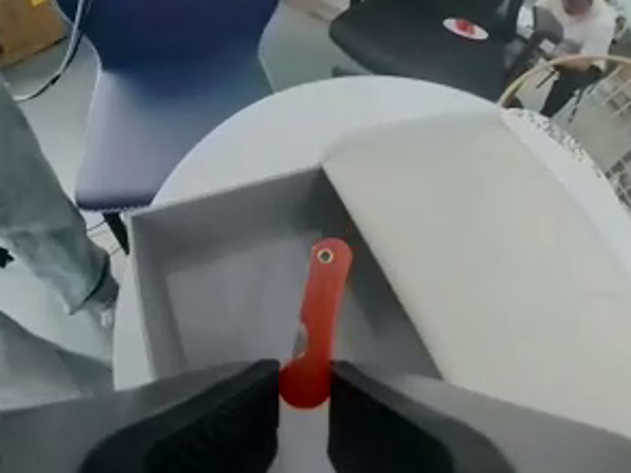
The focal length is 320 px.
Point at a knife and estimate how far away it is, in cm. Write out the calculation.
Location: (314, 309)
Opposite edges: (301, 406), (329, 238)
Span in pixels = sqrt((329 - 301)^2 + (406 - 238)^2) = 170 px
Physical span: about 6.1 cm
Distance from the camera = focal length * physical span / span in pixels = 320 * 6.1 / 170 = 11.5 cm
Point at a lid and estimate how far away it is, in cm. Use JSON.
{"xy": [487, 223], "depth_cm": 15.7}
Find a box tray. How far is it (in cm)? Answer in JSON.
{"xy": [189, 288], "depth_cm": 18.8}
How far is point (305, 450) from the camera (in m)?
0.144
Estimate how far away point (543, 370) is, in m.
0.116
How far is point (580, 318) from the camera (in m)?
0.131
